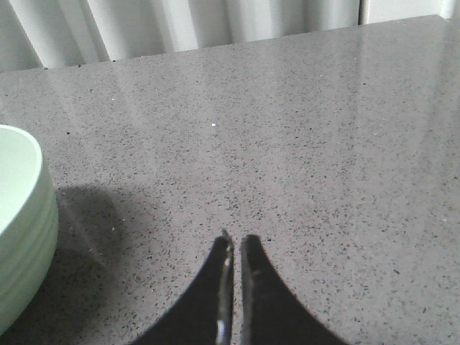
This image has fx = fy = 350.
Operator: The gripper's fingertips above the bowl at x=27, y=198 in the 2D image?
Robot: No.
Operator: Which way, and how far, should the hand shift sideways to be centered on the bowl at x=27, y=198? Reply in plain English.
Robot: Just about 114 mm to the left.
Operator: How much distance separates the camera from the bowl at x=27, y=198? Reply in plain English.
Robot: I'd say 198 mm.
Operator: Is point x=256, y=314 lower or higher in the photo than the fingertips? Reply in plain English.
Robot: In the photo, point x=256, y=314 appears lower than the fingertips.
